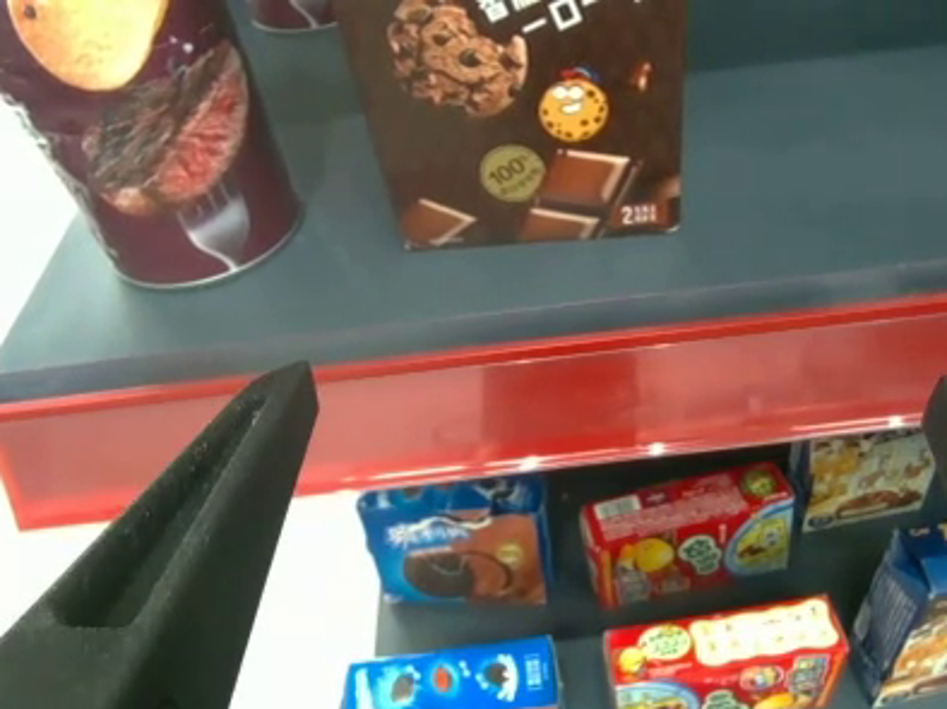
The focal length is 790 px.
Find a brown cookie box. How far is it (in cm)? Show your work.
Location: (522, 92)
Opposite edges: (371, 124), (681, 124)
Size in pixels = 681 - 371 = 310 px
True size: about 8.4 cm
Distance from the camera = focal length * true size / size in pixels = 790 * 8.4 / 310 = 21.4 cm
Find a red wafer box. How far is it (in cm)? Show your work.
Location: (731, 664)
Opposite edges: (614, 685), (846, 647)
Size in pixels = sqrt((846 - 614)^2 + (685 - 647)^2) = 235 px
True size: about 14.0 cm
Distance from the camera = focal length * true size / size in pixels = 790 * 14.0 / 235 = 47.1 cm
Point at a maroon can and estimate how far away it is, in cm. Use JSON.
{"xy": [121, 73], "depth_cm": 20.1}
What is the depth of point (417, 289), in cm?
23.6
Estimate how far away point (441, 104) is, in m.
0.209
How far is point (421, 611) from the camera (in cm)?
57.2
